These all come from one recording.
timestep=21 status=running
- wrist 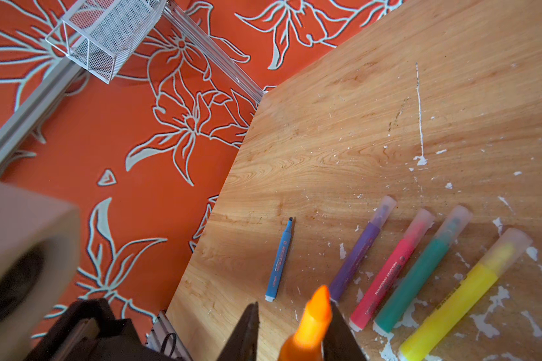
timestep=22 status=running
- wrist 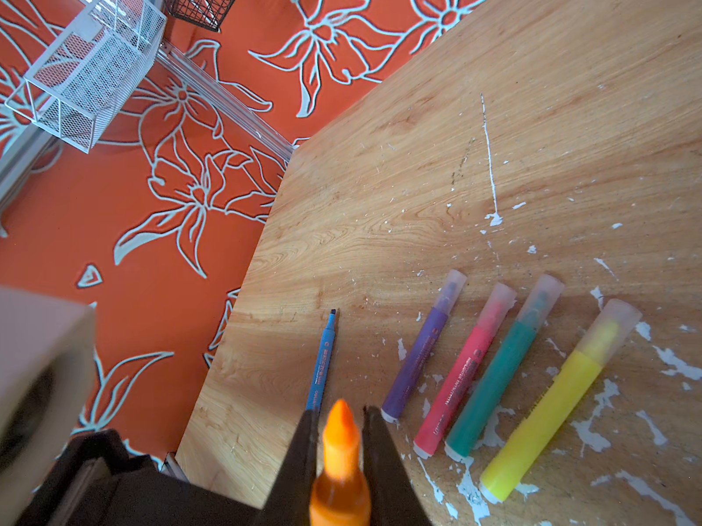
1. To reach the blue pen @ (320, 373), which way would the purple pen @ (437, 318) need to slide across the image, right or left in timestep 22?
left
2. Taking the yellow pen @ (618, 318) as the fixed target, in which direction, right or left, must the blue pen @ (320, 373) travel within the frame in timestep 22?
right
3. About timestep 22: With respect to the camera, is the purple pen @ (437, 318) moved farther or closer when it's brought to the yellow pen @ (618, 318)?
closer
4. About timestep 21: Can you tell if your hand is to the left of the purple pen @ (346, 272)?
Yes.
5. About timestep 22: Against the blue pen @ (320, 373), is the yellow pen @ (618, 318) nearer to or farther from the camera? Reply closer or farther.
closer
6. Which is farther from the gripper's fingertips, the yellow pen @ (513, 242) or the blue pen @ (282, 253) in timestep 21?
blue pen
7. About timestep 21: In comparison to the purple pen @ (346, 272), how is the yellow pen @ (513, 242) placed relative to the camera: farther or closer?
closer
